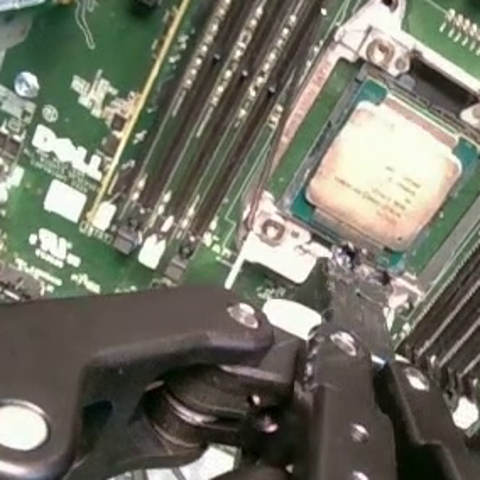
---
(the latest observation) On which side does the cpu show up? right
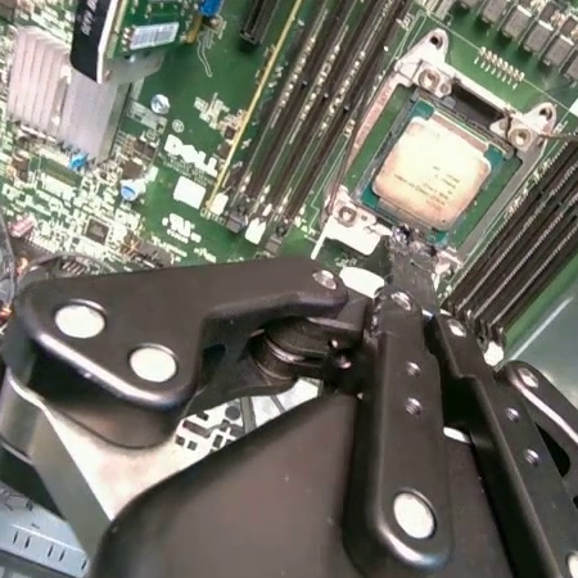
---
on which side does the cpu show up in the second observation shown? right
